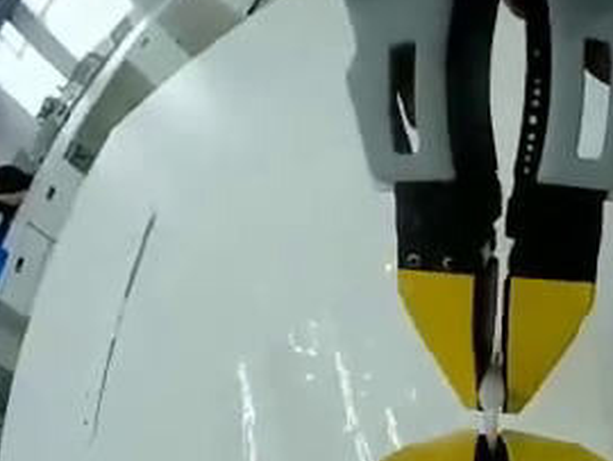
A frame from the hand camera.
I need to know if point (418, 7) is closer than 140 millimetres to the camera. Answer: Yes.
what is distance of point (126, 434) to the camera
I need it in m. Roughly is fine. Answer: About 0.41 metres from the camera.
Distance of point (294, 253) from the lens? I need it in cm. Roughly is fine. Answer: About 35 centimetres from the camera.
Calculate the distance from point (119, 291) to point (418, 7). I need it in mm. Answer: Looks like 567 millimetres.
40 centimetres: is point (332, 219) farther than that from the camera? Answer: No.
